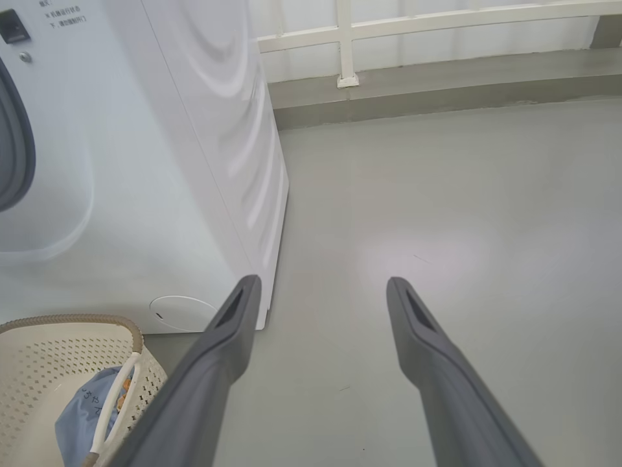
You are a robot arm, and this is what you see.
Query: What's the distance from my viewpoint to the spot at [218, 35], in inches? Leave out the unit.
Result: 14.6
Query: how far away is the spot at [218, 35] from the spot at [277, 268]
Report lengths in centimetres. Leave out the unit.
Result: 36.9
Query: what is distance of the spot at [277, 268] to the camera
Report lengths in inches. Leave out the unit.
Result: 23.0
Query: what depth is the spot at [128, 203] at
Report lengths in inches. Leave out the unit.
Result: 12.1
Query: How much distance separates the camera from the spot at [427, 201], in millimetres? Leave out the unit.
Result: 643
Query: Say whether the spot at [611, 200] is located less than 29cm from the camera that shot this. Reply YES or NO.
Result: NO
